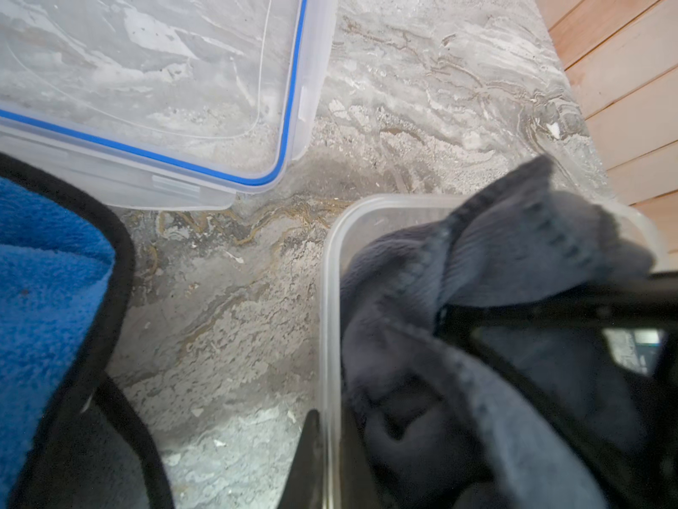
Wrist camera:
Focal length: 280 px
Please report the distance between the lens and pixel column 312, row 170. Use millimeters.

177

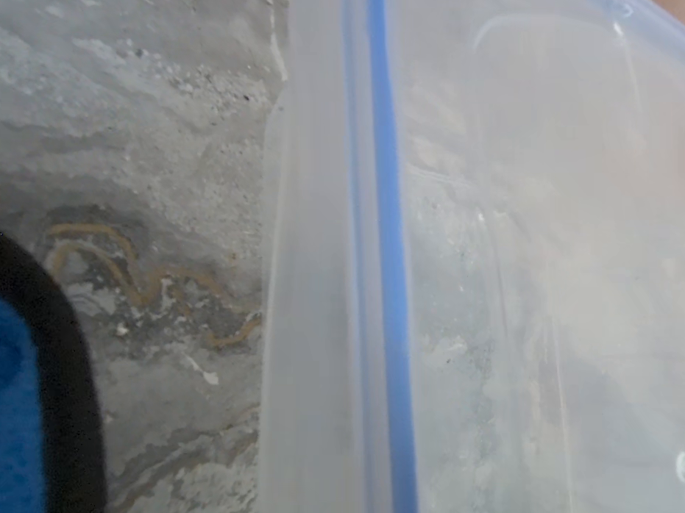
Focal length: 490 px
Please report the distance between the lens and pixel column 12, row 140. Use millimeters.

133

